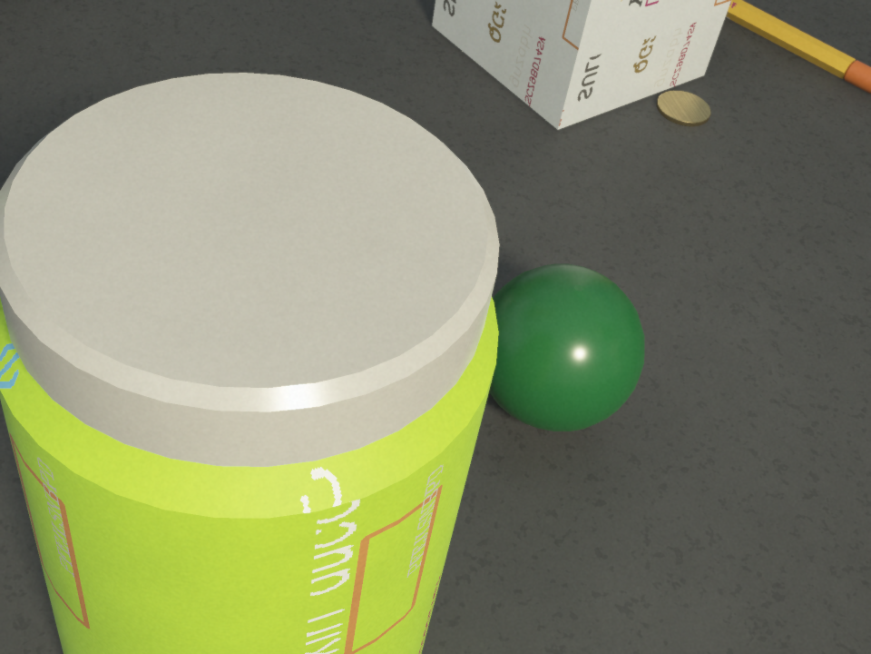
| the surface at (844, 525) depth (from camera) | 27.6 centimetres |
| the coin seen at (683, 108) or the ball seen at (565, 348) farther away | the coin |
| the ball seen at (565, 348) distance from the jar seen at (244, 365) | 13.6 centimetres |
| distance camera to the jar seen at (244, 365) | 13.0 centimetres |
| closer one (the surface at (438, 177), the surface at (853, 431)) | the surface at (438, 177) |
